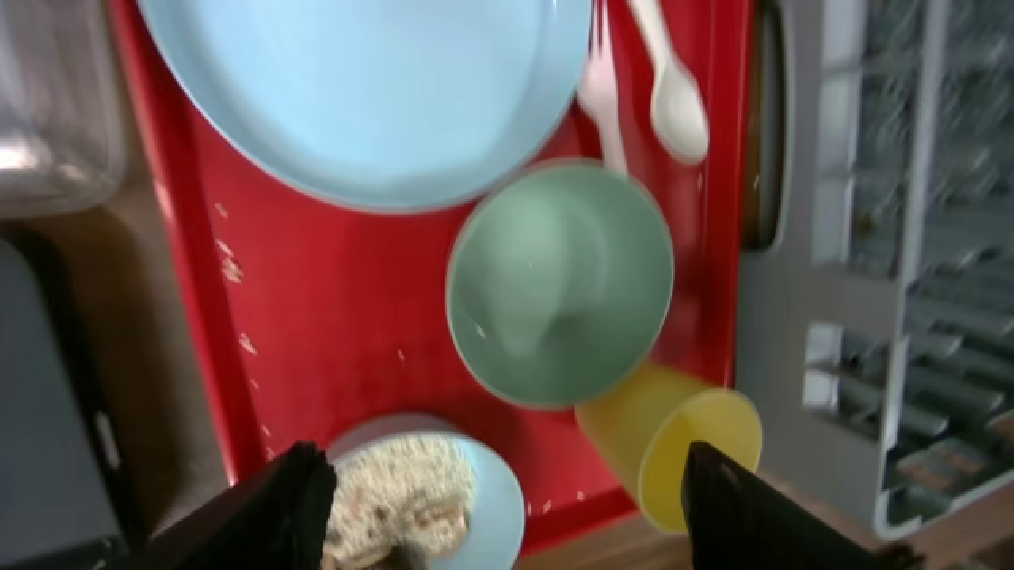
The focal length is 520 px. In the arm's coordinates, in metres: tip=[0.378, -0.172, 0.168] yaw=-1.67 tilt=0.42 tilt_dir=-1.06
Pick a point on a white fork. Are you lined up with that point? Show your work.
White fork: at (596, 92)
Spot straight below the gripper: (384, 280)
Error right in the image: about 0.111 m
Error up in the image: about 0.095 m
Image right, in the arm's axes = (cos(yaw), sin(yaw)) = (cos(-1.67), sin(-1.67)) = (-0.099, -0.995)
Image up, in the arm's axes = (-sin(yaw), cos(yaw)) = (0.995, -0.099)
Move = error right * image right + error up * image up = 0.111 * (-0.099, -0.995) + 0.095 * (0.995, -0.099) = (0.084, -0.120) m
Goal = tip + move = (0.378, -0.172) + (0.084, -0.120) = (0.462, -0.292) m
Length of the move = sqrt(0.084^2 + (-0.120)^2) = 0.146 m
Lined up (within 0.02 m)? 0.146 >= 0.02, so no
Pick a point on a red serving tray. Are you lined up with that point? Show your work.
Red serving tray: at (333, 306)
Spot straight below the gripper: (384, 280)
Error right in the image: about -0.025 m
Error up in the image: about -0.012 m
Image right, in the arm's axes = (cos(yaw), sin(yaw)) = (cos(-1.67), sin(-1.67)) = (-0.099, -0.995)
Image up, in the arm's axes = (-sin(yaw), cos(yaw)) = (0.995, -0.099)
Move = error right * image right + error up * image up = -0.025 * (-0.099, -0.995) + (-0.012) * (0.995, -0.099) = (-0.009, 0.026) m
Goal = tip + move = (0.378, -0.172) + (-0.009, 0.026) = (0.369, -0.146) m
Length of the move = sqrt((-0.009)^2 + 0.026^2) = 0.028 m
Lined up (within 0.02 m)? 0.028 >= 0.02, so no
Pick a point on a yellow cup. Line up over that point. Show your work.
Yellow cup: at (667, 410)
Spot straight below the gripper: (384, 280)
Error right in the image: about 0.117 m
Error up in the image: about -0.053 m
Image right, in the arm's axes = (cos(yaw), sin(yaw)) = (cos(-1.67), sin(-1.67)) = (-0.099, -0.995)
Image up, in the arm's axes = (-sin(yaw), cos(yaw)) = (0.995, -0.099)
Move = error right * image right + error up * image up = 0.117 * (-0.099, -0.995) + (-0.053) * (0.995, -0.099) = (-0.064, -0.111) m
Goal = tip + move = (0.378, -0.172) + (-0.064, -0.111) = (0.314, -0.283) m
Length of the move = sqrt((-0.064)^2 + (-0.111)^2) = 0.128 m
Already lined up (within 0.02 m)? 0.128 >= 0.02, so no
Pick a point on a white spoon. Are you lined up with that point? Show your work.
White spoon: at (677, 105)
Spot straight below the gripper: (384, 280)
Error right in the image: about 0.162 m
Error up in the image: about 0.092 m
Image right, in the arm's axes = (cos(yaw), sin(yaw)) = (cos(-1.67), sin(-1.67)) = (-0.099, -0.995)
Image up, in the arm's axes = (-sin(yaw), cos(yaw)) = (0.995, -0.099)
Move = error right * image right + error up * image up = 0.162 * (-0.099, -0.995) + 0.092 * (0.995, -0.099) = (0.076, -0.170) m
Goal = tip + move = (0.378, -0.172) + (0.076, -0.170) = (0.454, -0.342) m
Length of the move = sqrt(0.076^2 + (-0.170)^2) = 0.186 m
Lined up (within 0.02 m)? 0.186 >= 0.02, so no
